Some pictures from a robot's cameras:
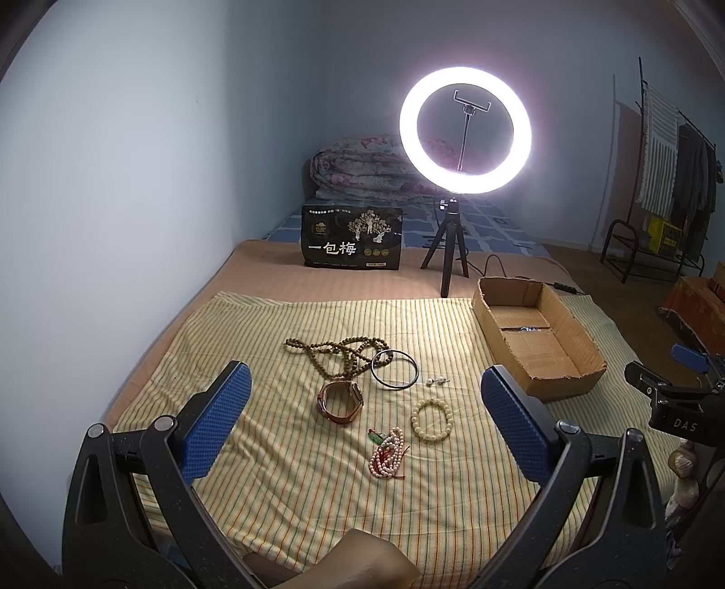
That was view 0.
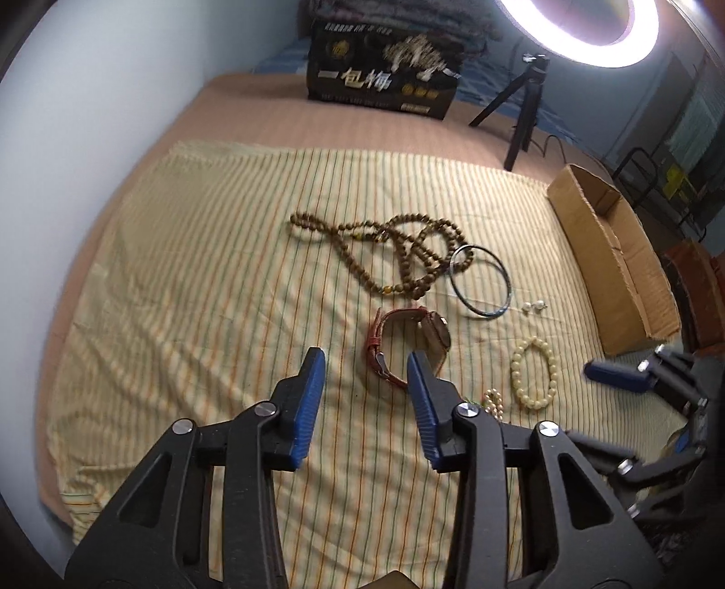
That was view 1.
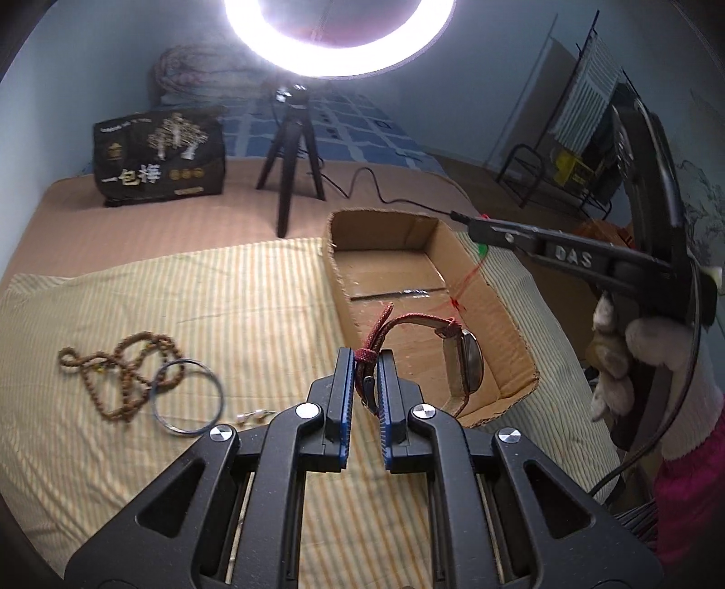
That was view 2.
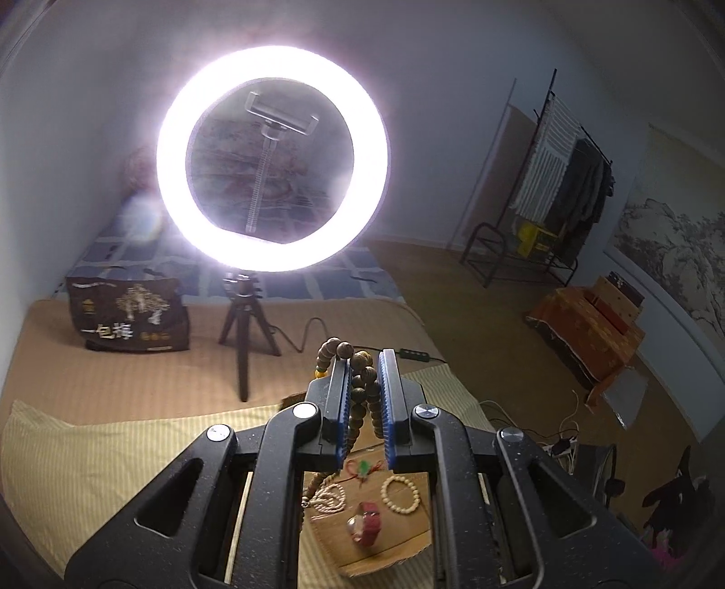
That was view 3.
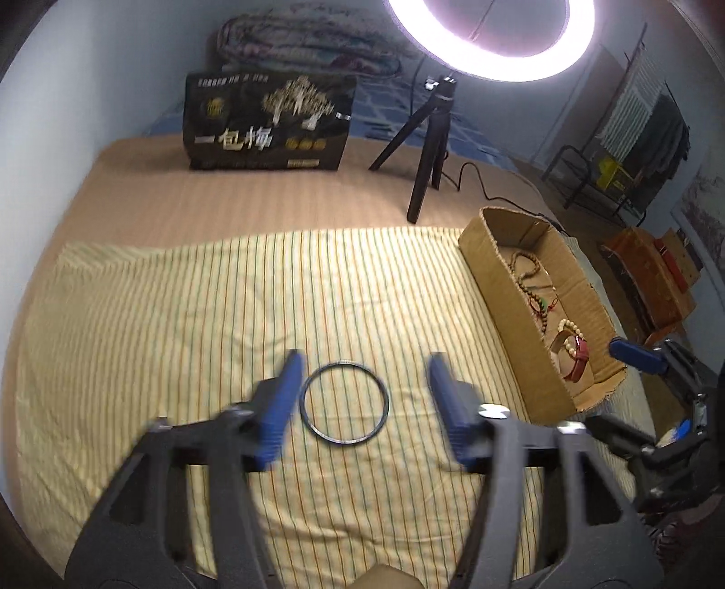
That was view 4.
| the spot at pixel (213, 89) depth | 25.4 cm. |
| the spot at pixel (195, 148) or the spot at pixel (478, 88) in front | The spot at pixel (195, 148). |
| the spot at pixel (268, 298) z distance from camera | 24.5 cm. |
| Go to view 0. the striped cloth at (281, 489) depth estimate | 23.2 cm. |
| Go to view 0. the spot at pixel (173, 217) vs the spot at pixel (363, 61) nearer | The spot at pixel (173, 217). |
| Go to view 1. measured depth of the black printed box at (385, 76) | 33.9 cm. |
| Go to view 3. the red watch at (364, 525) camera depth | 22.7 cm. |
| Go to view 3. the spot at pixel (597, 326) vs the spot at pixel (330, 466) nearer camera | The spot at pixel (330, 466). |
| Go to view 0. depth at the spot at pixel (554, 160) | 148.5 cm. |
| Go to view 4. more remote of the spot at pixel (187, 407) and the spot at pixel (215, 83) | The spot at pixel (215, 83). |
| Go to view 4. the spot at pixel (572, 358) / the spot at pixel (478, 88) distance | 173.3 cm. |
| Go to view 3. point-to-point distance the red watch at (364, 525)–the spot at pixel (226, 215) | 38.7 cm. |
